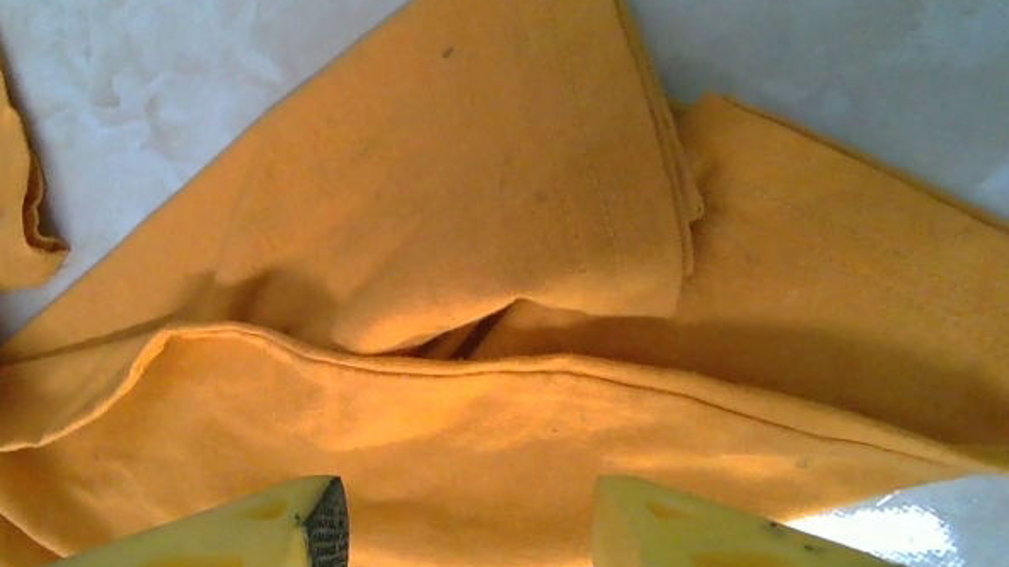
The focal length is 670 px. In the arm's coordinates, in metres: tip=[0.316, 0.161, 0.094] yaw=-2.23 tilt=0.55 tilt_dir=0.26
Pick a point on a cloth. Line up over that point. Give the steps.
Cloth: pixel (432, 292)
Where the gripper would land: (598, 372)
Gap right in the picture: about -0.038 m
Gap up in the picture: about 0.018 m
Picture right, in the arm's axes = (cos(yaw), sin(yaw)) = (cos(-2.23), sin(-2.23)) = (-0.612, -0.790)
Picture up, in the arm's axes = (-sin(yaw), cos(yaw)) = (0.790, -0.612)
Move = gap right * picture right + gap up * picture up = -0.038 * (-0.612, -0.790) + 0.018 * (0.790, -0.612) = (0.037, 0.019) m
Goal = tip + move = (0.316, 0.161) + (0.037, 0.019) = (0.353, 0.180) m
Distance to move = sqrt(0.037^2 + 0.019^2) = 0.042 m
Lined up to begin with (within 0.02 m)? 0.042 >= 0.02, so no
